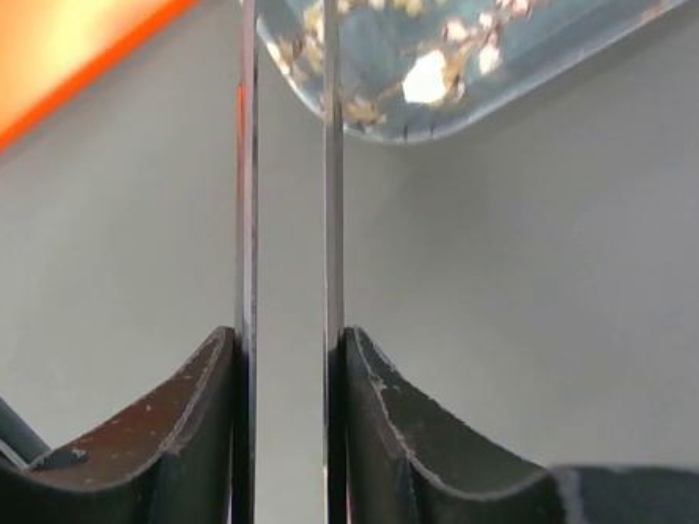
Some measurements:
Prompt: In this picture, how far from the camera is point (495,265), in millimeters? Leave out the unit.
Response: 227

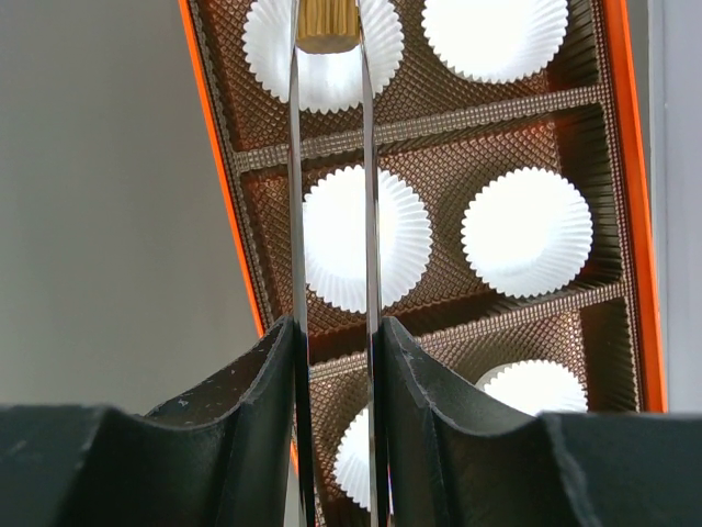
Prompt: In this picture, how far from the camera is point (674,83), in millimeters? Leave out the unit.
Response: 304

